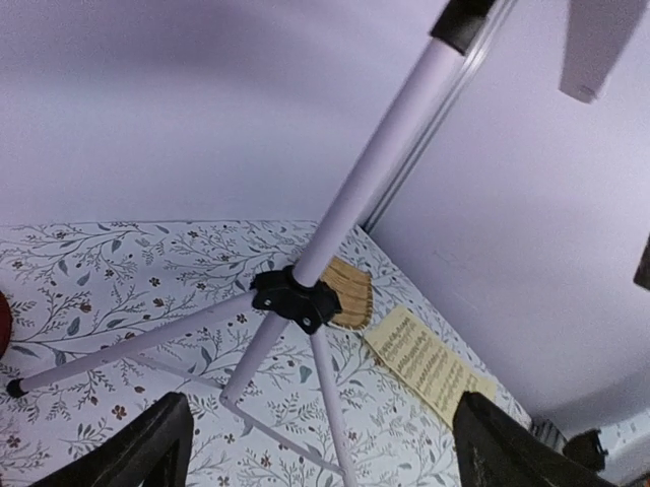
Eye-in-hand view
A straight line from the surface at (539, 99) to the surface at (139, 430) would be 880mm long.
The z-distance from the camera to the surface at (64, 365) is 242mm.
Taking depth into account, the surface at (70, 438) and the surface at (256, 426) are 219mm apart.
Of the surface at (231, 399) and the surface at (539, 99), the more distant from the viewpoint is the surface at (539, 99).
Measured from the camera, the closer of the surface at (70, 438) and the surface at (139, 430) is the surface at (139, 430).
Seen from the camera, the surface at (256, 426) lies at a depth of 374mm.
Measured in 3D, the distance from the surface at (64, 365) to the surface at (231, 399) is 172mm.
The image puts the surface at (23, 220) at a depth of 397mm.
